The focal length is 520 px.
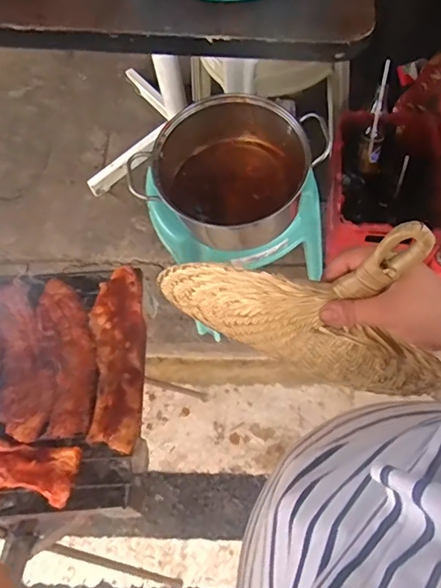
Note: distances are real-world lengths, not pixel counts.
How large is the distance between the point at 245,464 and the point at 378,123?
2.962ft

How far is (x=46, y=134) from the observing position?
1.584 m

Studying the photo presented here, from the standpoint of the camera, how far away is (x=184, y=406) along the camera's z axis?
141.1cm

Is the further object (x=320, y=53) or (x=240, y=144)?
(x=240, y=144)

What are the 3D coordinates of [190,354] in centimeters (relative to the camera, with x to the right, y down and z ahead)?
(-8.0, 16.6, 147.6)

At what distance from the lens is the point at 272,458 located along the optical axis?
1345 millimetres

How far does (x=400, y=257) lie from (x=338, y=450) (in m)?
0.162

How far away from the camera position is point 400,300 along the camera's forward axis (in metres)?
0.433

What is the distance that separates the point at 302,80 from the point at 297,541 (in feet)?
3.623

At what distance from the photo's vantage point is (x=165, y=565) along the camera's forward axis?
4.139 feet

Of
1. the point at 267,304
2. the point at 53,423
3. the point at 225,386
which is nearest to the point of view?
the point at 267,304

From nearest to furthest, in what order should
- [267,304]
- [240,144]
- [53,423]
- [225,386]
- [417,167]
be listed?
1. [267,304]
2. [53,423]
3. [240,144]
4. [417,167]
5. [225,386]

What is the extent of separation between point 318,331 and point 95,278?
0.358 metres

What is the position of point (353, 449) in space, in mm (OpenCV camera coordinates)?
(98, 112, 381)

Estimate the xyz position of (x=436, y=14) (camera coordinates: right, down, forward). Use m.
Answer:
(0.592, -0.765, 1.319)

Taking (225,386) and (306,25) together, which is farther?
(225,386)

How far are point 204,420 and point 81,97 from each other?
1.058 meters

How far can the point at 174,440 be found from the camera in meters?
1.386

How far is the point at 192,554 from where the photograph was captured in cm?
127.3

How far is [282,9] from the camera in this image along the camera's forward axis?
0.663 meters

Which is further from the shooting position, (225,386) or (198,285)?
(225,386)

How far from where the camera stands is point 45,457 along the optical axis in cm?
62.8

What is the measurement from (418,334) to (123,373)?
374 mm
